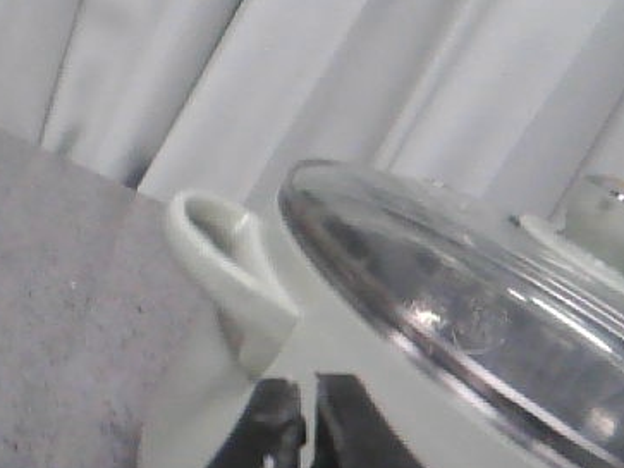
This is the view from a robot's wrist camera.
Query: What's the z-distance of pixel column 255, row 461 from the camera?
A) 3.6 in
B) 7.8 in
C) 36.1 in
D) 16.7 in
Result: A
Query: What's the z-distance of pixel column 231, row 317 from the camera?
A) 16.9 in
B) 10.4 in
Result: B
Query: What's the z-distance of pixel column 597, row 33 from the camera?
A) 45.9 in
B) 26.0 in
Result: B
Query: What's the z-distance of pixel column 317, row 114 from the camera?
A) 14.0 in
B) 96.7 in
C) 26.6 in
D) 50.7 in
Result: C
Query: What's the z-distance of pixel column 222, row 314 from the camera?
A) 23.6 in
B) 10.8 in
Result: B
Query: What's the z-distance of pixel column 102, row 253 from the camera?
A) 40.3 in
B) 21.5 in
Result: B
